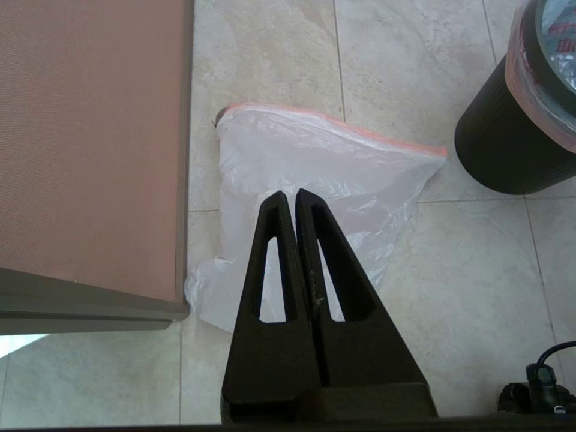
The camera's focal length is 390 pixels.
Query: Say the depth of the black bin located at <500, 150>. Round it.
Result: The camera is 65 centimetres from the black bin located at <500, 150>.
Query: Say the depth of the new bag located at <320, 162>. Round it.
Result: The camera is 62 centimetres from the new bag located at <320, 162>.
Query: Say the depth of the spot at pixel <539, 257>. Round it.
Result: The camera is 70 centimetres from the spot at pixel <539, 257>.
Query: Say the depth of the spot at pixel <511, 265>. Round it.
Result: The camera is 69 centimetres from the spot at pixel <511, 265>.
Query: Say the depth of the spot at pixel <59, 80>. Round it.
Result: The camera is 30 centimetres from the spot at pixel <59, 80>.
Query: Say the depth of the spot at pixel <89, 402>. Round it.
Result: The camera is 63 centimetres from the spot at pixel <89, 402>.
